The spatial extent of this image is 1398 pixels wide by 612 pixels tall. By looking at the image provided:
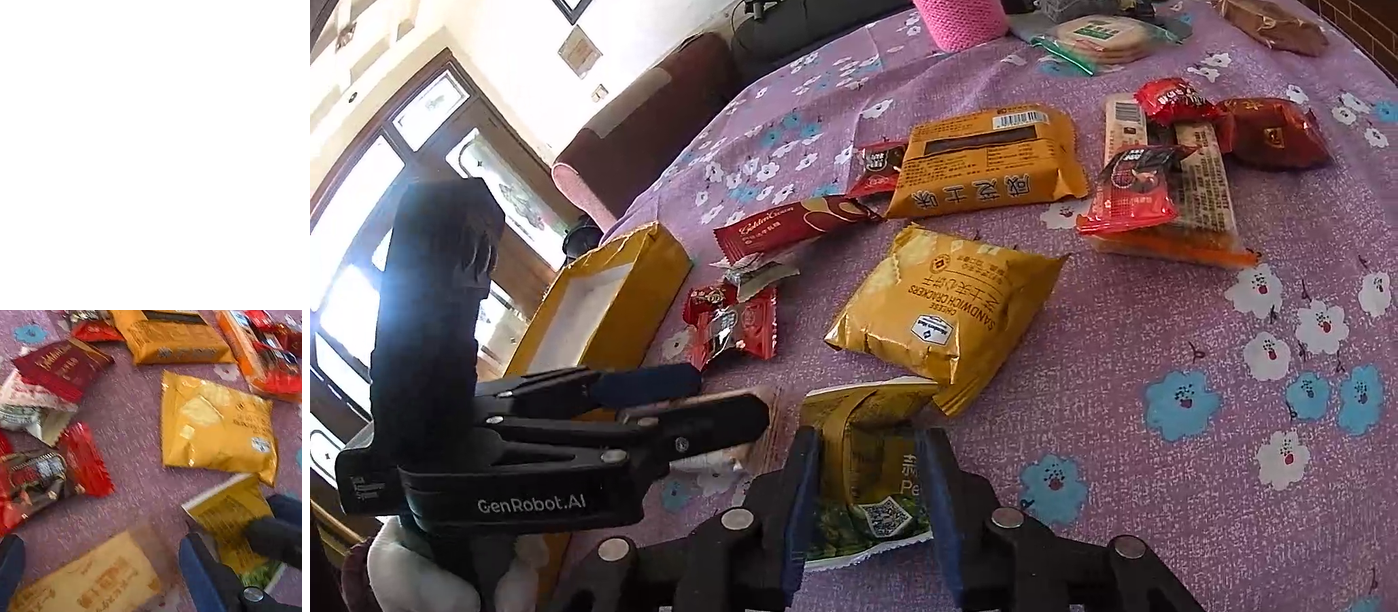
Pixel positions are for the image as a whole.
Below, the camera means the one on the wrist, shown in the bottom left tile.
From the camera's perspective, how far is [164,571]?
0.13m

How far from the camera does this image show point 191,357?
19.8 centimetres

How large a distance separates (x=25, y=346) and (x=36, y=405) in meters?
0.08

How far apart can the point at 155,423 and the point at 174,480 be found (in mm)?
38

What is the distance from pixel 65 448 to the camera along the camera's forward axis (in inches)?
4.98

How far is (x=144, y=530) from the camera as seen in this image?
0.14 meters

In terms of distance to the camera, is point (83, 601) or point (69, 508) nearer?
point (83, 601)

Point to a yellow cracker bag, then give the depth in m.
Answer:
(216, 431), 0.151 m

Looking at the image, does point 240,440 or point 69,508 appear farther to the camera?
point 240,440

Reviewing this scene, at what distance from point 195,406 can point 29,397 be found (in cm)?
9.0

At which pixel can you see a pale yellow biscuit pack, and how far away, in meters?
[84,603], 0.103 meters

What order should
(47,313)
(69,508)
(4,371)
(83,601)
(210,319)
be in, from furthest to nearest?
1. (210,319)
2. (47,313)
3. (4,371)
4. (69,508)
5. (83,601)

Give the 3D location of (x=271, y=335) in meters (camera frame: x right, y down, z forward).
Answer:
(0.128, -0.125, 0.247)

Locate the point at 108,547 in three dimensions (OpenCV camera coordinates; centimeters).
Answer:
(-1.8, 3.7, 11.5)

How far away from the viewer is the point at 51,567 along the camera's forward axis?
4.52 inches

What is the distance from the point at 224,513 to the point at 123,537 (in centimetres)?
5.1

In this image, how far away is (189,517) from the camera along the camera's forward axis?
0.491 feet

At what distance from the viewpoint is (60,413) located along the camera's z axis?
13.2cm

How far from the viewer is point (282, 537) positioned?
0.11 m
